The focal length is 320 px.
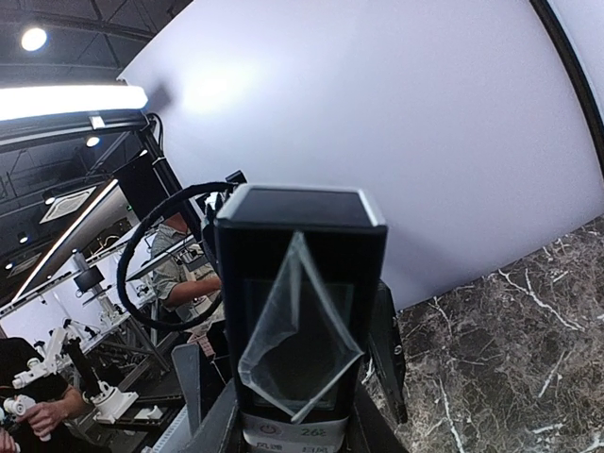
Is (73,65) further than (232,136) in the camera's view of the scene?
Yes

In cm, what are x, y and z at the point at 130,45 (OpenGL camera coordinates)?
(-162.1, 181.2, -260.2)

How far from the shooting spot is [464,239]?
66.2 centimetres

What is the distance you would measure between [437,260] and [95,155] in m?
5.455

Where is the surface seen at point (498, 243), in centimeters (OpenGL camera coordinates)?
(47.1, -3.6, -63.8)

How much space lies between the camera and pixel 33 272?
3967 mm

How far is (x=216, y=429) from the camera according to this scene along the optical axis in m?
0.064

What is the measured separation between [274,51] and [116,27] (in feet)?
8.829

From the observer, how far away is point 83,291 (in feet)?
9.673

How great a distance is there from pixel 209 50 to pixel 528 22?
75.6 cm

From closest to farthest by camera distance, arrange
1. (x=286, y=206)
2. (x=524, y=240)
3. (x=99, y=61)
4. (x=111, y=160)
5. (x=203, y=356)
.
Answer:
(x=286, y=206) < (x=203, y=356) < (x=524, y=240) < (x=99, y=61) < (x=111, y=160)

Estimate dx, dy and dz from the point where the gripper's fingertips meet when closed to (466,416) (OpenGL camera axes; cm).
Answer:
(23.8, -20.8, -25.5)

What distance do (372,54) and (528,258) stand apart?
1.810 feet

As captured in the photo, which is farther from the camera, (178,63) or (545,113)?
(178,63)

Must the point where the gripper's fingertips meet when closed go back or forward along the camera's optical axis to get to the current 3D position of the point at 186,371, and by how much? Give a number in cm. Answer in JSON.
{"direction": "forward", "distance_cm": 7.1}

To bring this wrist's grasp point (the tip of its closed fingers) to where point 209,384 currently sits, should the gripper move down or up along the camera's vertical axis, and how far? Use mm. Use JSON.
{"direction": "down", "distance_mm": 38}

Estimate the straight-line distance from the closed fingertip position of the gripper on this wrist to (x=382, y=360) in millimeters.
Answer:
81

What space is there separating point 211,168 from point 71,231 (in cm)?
546.2

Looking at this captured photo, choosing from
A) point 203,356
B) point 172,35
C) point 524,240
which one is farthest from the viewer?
point 172,35

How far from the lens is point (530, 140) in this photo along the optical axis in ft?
1.831

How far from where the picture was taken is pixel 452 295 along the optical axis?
637mm

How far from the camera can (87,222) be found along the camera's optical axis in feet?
16.460

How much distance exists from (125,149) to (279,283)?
18.747 ft

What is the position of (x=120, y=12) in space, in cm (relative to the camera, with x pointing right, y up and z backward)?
(-157.3, 195.3, -220.6)

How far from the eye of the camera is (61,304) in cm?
290.5

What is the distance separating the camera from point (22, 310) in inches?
94.14

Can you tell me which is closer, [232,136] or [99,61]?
[232,136]
